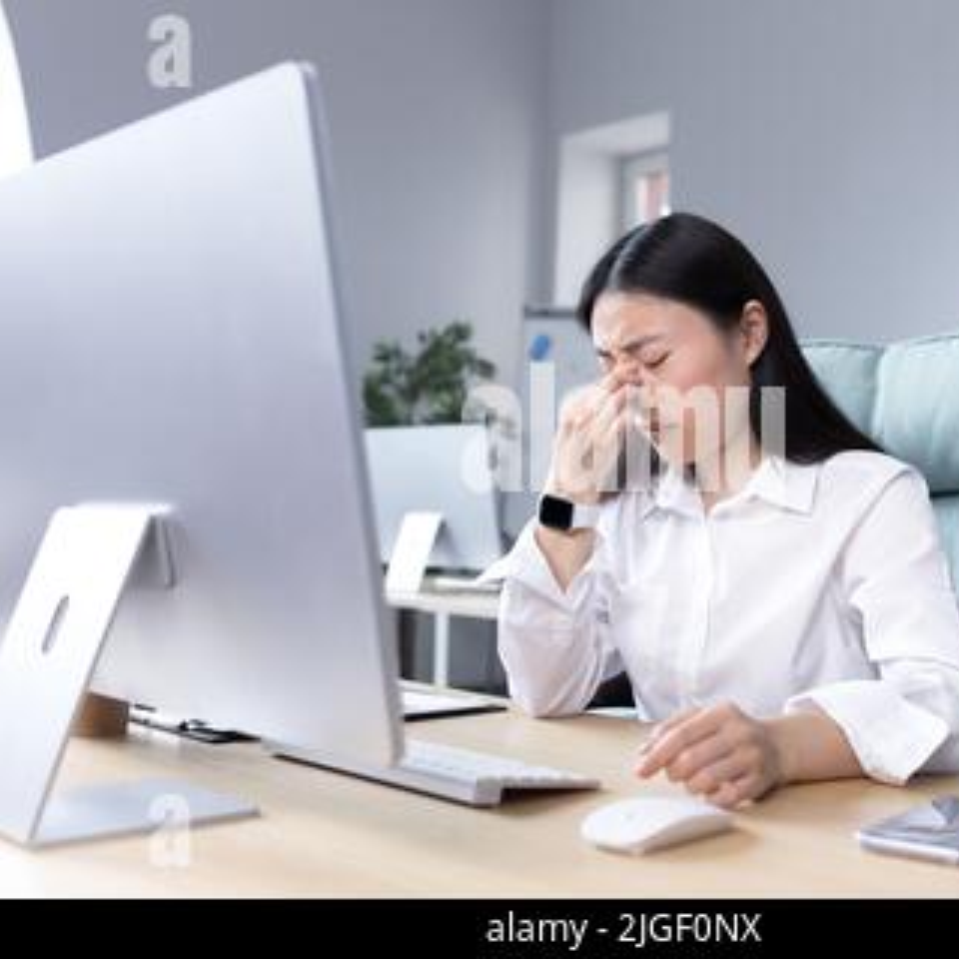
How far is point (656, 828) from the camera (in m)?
0.801
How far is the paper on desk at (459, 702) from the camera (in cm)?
134.7
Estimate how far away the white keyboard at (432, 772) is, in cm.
93.6
